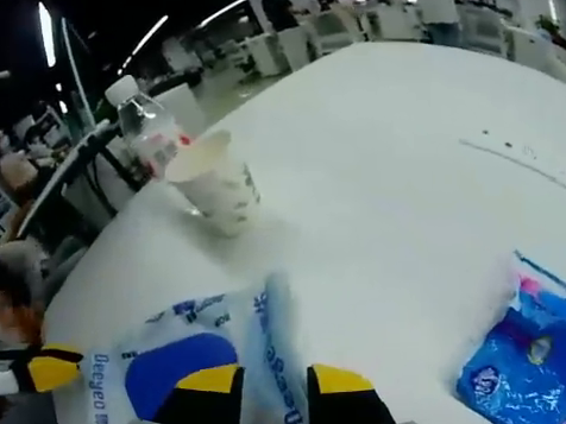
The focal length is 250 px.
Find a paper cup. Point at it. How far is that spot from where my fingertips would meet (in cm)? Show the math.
Where the fingertips would meet: pixel (288, 350), depth ≈ 12.8 cm
Paper cup: pixel (215, 182), depth ≈ 18.1 cm
Ahead = object depth − fingertip depth = 18.1 − 12.8 = 5.3 cm
Right of the fingertips ≈ -5.0 cm
Down from the fingertips ≈ -10.4 cm
Total distance = √(ahead² + right² + down²) = √(5.3² + (-5.0)² + (-10.4)²) = 12.7 cm
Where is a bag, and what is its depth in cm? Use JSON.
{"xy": [241, 328], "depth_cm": 16.4}
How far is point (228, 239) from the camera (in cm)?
24.2
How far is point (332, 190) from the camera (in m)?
0.228
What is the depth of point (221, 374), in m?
0.092
